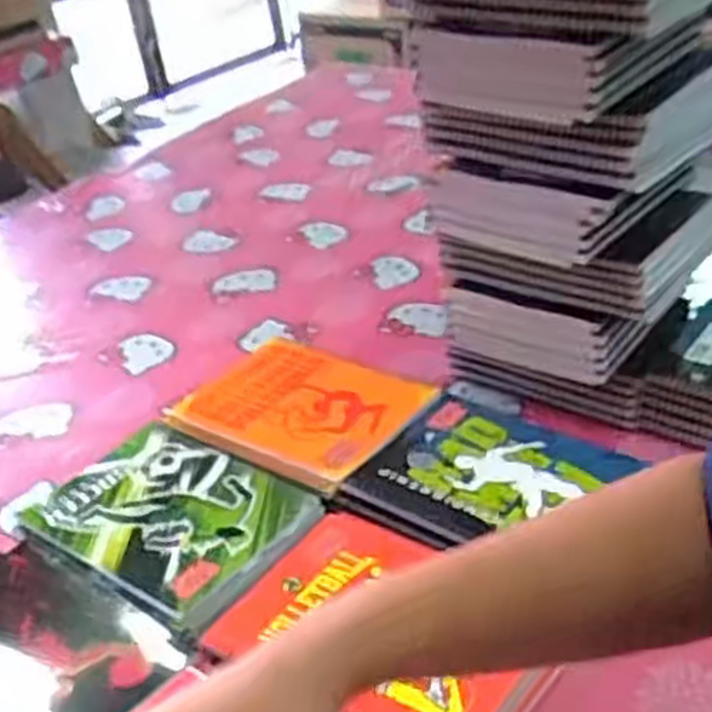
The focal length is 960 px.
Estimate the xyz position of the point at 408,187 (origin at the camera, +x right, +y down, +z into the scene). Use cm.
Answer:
(7.4, -23.3, 134.9)

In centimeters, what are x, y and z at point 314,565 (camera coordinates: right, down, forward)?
(-3.0, 15.1, 67.9)

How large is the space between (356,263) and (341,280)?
0.07 m

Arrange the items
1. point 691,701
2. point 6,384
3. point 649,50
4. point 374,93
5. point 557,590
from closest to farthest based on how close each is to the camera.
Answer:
point 557,590 < point 691,701 < point 649,50 < point 6,384 < point 374,93

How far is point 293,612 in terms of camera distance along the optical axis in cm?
64.8

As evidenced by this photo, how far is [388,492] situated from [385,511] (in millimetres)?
16

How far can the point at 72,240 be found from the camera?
134.0 cm

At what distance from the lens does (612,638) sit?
0.41m

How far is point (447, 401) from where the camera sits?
827 mm

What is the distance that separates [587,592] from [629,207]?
416 millimetres

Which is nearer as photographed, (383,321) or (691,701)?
(691,701)

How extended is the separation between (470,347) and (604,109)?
251mm

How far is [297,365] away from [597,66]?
1.274 ft

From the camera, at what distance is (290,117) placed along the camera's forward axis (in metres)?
1.75

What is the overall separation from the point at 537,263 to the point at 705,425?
20.0cm

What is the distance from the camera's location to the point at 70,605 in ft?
2.20

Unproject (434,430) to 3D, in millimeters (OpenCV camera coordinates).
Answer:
(66, 62, 797)

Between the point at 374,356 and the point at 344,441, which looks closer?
the point at 344,441

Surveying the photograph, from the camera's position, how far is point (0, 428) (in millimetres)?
959

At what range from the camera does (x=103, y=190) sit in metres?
1.51

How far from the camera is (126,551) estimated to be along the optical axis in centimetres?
72.1

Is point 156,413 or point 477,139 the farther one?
point 156,413

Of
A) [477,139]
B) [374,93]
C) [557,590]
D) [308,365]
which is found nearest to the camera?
[557,590]
